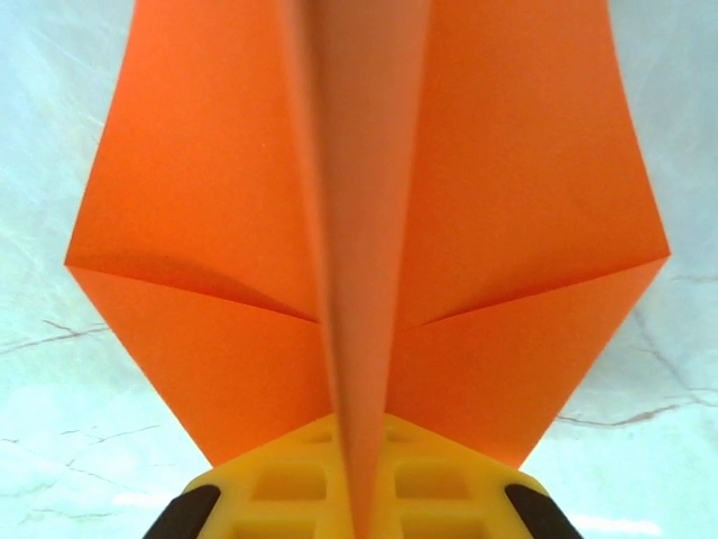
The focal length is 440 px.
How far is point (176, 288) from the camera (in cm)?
8.7
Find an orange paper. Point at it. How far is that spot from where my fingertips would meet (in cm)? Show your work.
Where the fingertips would meet: pixel (360, 437), depth ≈ 9.3 cm
Orange paper: pixel (365, 210), depth ≈ 8.0 cm
Forward = object depth - fingertip depth = 8.0 - 9.3 = -1.3 cm
Right of the fingertips ≈ 0.1 cm
Down from the fingertips ≈ -4.6 cm
Distance = √(forward² + right² + down²) = √((-1.3)² + 0.1² + (-4.6)²) = 4.8 cm
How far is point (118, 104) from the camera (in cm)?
8.1
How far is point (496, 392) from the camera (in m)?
0.087
